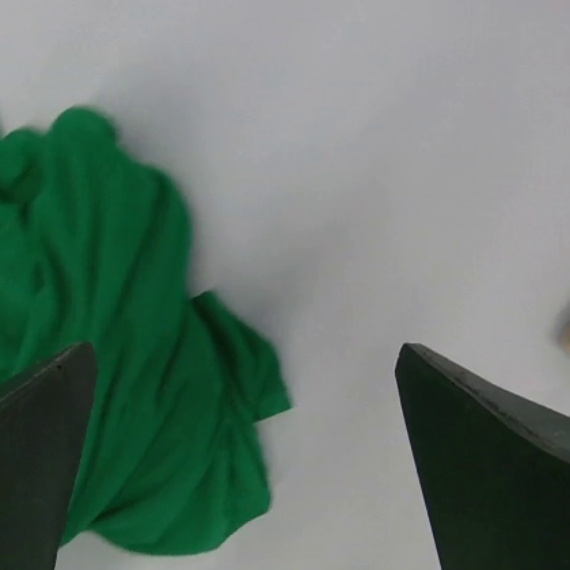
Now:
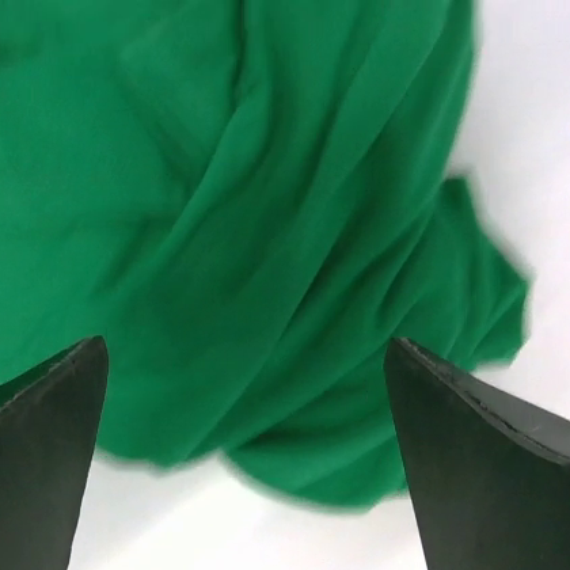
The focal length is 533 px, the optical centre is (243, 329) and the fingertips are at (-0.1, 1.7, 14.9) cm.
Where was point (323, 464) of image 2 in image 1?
[165, 517]
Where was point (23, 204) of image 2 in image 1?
out of view
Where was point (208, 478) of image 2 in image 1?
[78, 549]
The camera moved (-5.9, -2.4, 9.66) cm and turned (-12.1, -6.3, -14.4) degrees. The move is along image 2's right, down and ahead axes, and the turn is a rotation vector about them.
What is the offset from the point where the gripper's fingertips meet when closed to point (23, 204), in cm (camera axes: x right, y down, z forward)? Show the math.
Same point in image 1: out of view, so can't triangulate
Estimated depth ≈ 21.2 cm
Right of the camera = (x - centre x) * depth / focal length = (23 - 243) * 21.2 / 533 = -8.8 cm
Down from the camera = (y - centre y) * depth / focal length = (204 - 329) * 21.2 / 533 = -5.0 cm
From the fingertips = (right, down, depth) - fingertips = (-8.8, -5.0, 21.2) - (-0.1, 1.7, 14.9) = (-8.7, -6.7, 6.3) cm
Would closing now pinch that exact spot? no
